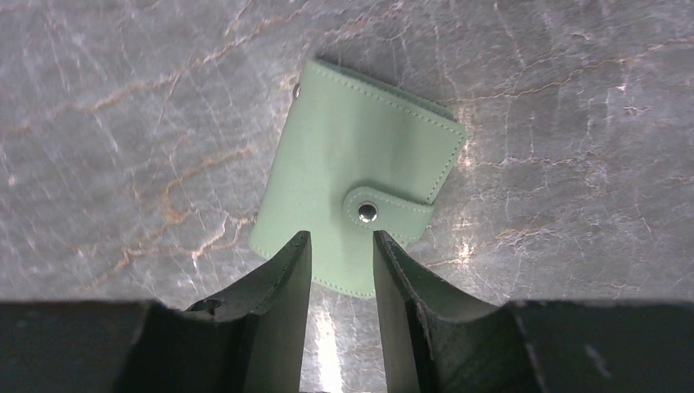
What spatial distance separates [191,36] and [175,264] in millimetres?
135

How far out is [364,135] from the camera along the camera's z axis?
6.52 inches

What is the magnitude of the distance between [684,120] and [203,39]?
0.22m

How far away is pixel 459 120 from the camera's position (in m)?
0.17

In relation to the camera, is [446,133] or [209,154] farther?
[209,154]

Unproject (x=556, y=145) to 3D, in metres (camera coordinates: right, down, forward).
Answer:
(0.099, -0.025, 0.165)

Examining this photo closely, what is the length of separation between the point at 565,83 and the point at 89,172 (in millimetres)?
256

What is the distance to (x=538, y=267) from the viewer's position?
0.614 feet

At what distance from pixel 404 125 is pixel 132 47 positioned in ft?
0.47

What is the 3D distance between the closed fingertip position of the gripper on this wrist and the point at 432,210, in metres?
0.05

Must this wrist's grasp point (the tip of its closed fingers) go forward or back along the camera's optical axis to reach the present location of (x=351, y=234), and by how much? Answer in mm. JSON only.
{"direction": "forward", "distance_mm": 36}

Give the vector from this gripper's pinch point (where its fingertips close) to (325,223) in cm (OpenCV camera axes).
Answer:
(-0.9, -0.4, 3.5)

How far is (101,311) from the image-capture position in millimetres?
33

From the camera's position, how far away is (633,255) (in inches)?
6.99

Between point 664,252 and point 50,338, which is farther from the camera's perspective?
point 664,252

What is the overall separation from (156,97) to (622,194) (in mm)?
238

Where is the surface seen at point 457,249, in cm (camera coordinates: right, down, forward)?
(6.1, 2.8, 19.0)

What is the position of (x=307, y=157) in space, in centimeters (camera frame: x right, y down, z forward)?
(-1.9, -2.0, 17.4)

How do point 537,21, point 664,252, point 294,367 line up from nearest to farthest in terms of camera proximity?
1. point 294,367
2. point 537,21
3. point 664,252

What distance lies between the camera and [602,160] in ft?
0.54

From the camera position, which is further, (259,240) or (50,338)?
(259,240)

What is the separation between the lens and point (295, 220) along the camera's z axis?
18.8 centimetres

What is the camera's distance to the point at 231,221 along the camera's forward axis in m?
0.20

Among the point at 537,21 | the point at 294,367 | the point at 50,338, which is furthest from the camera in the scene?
the point at 537,21

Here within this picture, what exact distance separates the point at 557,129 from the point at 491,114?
31 mm

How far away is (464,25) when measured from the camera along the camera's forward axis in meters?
0.15

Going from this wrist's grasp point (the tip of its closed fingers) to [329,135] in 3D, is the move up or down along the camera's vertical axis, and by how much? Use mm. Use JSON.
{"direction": "up", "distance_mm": 47}
